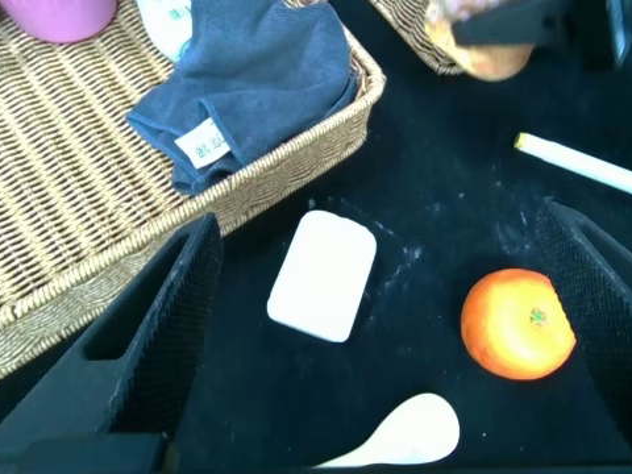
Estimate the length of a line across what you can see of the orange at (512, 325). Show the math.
Physical size ≈ 7.1 cm
Edge pixels: (490, 274), (536, 378)
Size in pixels = √((536 - 490)² + (378 - 274)²) = 114 px
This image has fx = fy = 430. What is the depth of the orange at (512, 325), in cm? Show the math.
Depth = focal length · physical size / size in pixels = 430 · 7.1 / 114 = 26.8 cm
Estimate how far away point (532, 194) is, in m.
0.367
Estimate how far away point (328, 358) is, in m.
0.296
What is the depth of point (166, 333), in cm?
8.5
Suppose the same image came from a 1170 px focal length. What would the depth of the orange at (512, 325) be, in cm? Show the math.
Depth = focal length · physical size / size in pixels = 1170 · 7.1 / 114 = 72.9 cm
